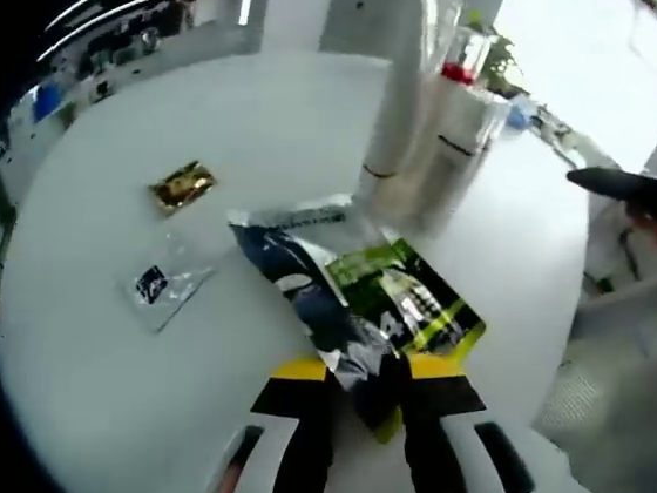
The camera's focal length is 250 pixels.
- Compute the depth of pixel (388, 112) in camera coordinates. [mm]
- 145mm
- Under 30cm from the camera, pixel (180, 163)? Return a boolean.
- true
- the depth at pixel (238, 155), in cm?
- 24.1cm
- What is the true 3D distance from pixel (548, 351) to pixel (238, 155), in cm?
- 34.9cm
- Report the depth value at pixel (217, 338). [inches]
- 5.0in
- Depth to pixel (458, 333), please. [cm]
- 14.0cm
